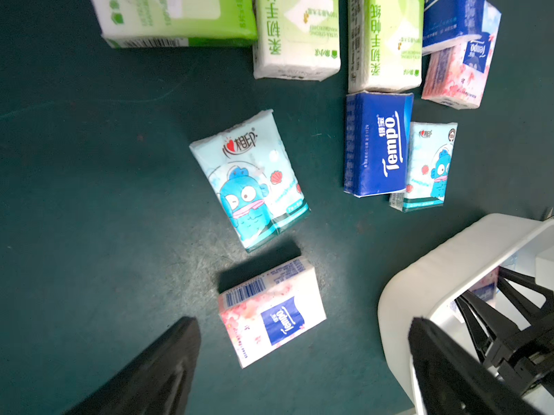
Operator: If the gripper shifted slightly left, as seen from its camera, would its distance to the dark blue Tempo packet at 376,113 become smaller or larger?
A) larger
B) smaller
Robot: A)
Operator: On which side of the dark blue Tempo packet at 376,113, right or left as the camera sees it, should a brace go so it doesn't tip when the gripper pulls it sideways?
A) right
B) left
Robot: B)
